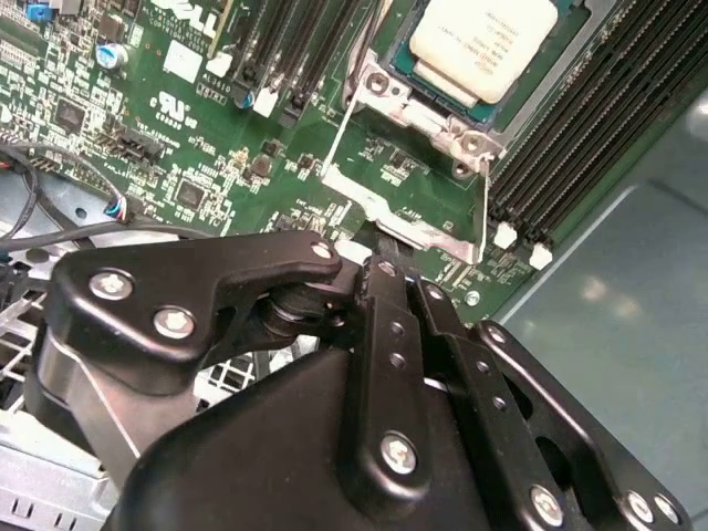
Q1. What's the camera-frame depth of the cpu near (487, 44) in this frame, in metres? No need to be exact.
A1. 0.16 m

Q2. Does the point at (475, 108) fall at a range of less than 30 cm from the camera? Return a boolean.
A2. true

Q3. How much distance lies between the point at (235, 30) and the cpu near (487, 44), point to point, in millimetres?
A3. 93 mm

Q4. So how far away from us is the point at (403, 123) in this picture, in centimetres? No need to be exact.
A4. 18 cm

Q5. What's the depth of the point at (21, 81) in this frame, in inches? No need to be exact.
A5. 7 in

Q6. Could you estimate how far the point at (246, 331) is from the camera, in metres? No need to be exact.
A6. 0.11 m

